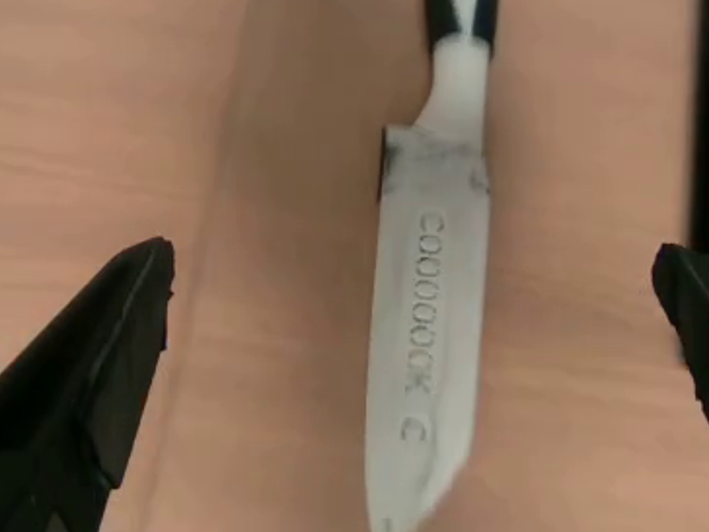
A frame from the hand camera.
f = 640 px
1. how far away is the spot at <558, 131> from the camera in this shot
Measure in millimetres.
Approximately 289 mm
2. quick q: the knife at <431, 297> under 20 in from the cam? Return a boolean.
True
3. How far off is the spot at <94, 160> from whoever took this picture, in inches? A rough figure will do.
Approximately 11 in
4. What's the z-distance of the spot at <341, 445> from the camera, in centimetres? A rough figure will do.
Approximately 25 cm
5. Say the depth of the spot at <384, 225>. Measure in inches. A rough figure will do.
Approximately 10 in
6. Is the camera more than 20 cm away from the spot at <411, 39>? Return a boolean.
True
